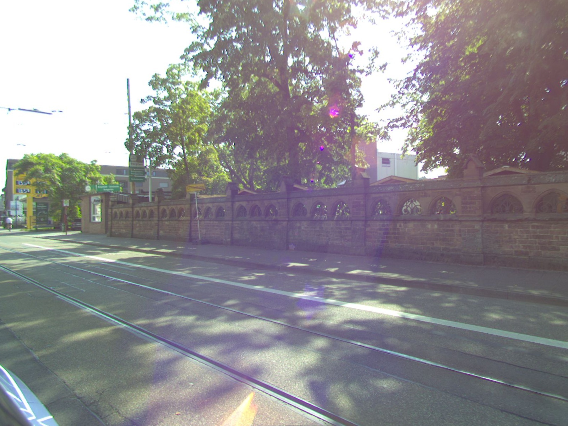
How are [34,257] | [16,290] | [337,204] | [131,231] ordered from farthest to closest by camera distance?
[131,231]
[34,257]
[337,204]
[16,290]

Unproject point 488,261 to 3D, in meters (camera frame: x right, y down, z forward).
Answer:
(5.24, 1.19, 8.87)

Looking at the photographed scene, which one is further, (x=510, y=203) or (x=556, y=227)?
(x=510, y=203)

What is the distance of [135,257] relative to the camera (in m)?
15.0

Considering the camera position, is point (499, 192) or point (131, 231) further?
point (131, 231)

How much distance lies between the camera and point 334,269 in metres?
9.64

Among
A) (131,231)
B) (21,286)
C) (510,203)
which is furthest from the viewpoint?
(131,231)

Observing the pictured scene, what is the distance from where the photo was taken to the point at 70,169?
41.5 m

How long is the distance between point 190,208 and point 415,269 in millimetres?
12952

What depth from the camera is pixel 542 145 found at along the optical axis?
12088 millimetres

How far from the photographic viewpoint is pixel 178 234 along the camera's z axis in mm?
19556

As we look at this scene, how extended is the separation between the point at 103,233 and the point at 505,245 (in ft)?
97.6

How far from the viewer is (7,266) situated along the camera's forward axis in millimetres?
11901

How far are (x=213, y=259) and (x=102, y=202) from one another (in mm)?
21627

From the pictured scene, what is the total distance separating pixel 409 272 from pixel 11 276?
34.2 feet

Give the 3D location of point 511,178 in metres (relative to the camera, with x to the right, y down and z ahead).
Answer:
(5.66, -0.85, 8.61)

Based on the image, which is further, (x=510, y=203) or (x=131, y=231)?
(x=131, y=231)

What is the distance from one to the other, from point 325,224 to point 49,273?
8456mm

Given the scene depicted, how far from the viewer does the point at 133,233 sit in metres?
23.5

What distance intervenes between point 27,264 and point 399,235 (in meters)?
12.3

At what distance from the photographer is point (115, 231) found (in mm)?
25504

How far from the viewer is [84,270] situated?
423 inches

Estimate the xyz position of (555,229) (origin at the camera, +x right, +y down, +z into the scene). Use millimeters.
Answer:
(6258, 375, 7936)
